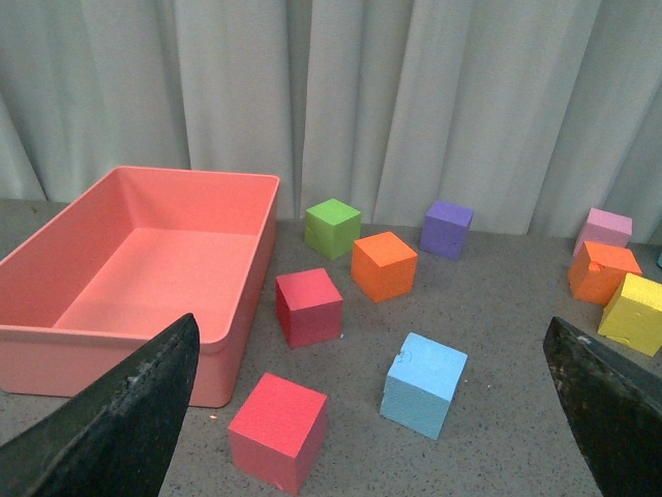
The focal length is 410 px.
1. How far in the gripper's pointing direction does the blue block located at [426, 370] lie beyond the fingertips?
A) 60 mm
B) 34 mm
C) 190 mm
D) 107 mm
C)
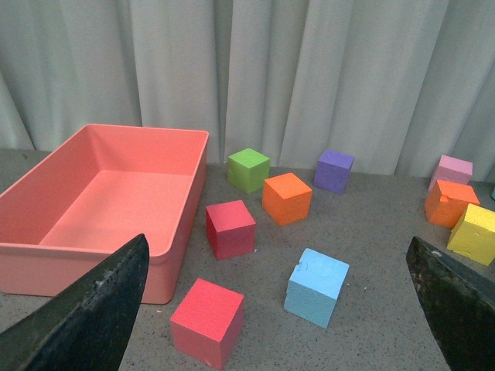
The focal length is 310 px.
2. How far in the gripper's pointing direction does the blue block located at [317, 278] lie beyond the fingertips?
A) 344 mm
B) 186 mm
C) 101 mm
B)
